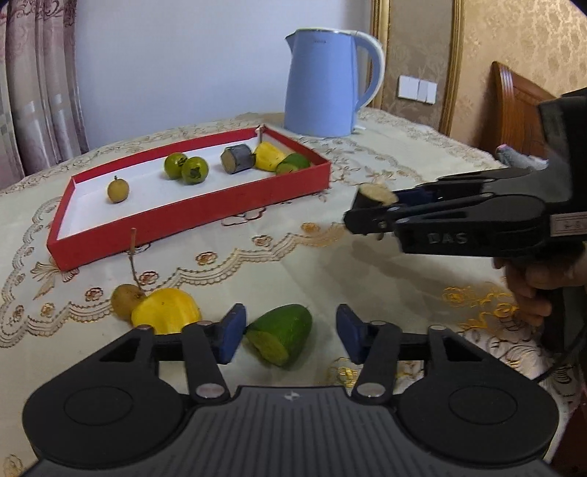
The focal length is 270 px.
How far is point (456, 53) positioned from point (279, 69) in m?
0.755

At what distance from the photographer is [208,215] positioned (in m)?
0.257

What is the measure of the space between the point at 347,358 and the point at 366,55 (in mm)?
1063

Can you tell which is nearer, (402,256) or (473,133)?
(402,256)

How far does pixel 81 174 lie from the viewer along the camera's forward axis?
0.987 feet

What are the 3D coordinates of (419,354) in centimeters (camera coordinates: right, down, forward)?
(4.5, 3.9, 8.4)

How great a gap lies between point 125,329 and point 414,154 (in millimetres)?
534

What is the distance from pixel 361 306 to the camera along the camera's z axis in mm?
192

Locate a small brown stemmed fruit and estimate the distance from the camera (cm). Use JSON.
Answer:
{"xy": [123, 301], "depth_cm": 15.8}

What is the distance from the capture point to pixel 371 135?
0.557m

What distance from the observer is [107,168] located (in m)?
0.323

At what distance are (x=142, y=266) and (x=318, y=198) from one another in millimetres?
203

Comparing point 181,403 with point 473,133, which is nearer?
point 181,403

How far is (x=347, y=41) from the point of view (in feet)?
1.379

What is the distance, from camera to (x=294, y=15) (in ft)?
2.674

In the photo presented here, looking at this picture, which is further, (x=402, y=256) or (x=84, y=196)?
(x=84, y=196)

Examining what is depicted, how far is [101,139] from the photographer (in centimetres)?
100.4

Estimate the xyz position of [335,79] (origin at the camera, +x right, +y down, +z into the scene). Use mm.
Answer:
(85, -321, 462)
